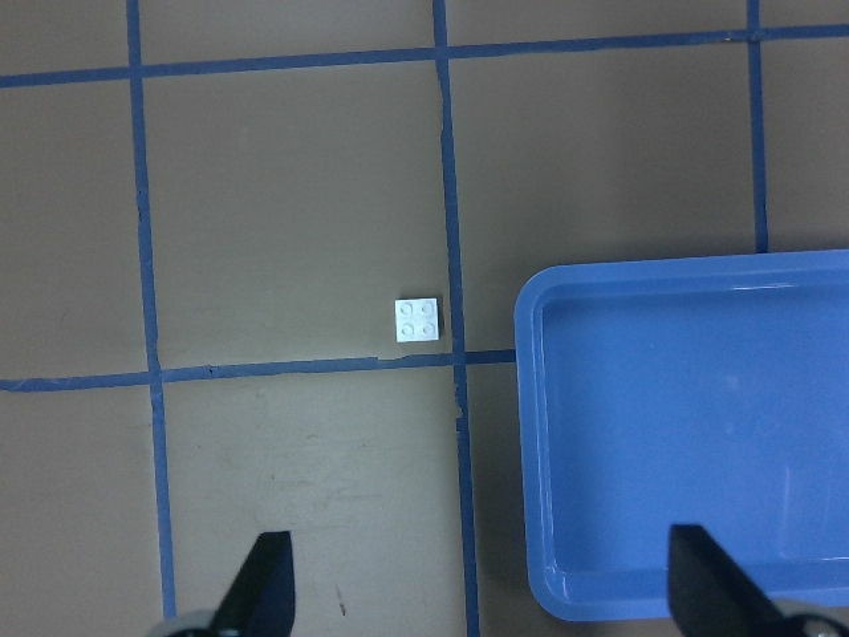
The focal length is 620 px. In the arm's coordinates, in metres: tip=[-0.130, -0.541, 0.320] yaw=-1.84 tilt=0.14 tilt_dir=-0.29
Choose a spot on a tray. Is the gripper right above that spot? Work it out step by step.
Tray: at (685, 381)
Going straight down, the gripper lands at: (446, 404)
Offset right in the image ~ 0.187 m
Offset up in the image ~ 0.015 m
Image right, in the arm's axes = (cos(yaw), sin(yaw)) = (cos(-1.84), sin(-1.84)) = (-0.266, -0.964)
Image up, in the arm's axes = (-sin(yaw), cos(yaw)) = (0.964, -0.266)
Move = offset right * image right + offset up * image up = 0.187 * (-0.266, -0.964) + 0.015 * (0.964, -0.266) = (-0.035, -0.184) m
New position = tip + move = (-0.130, -0.541) + (-0.035, -0.184) = (-0.165, -0.725) m
Length of the move = sqrt((-0.035)**2 + (-0.184)**2) = 0.187 m
Lined up (within 0.02 m)? 0.187 >= 0.02, so no
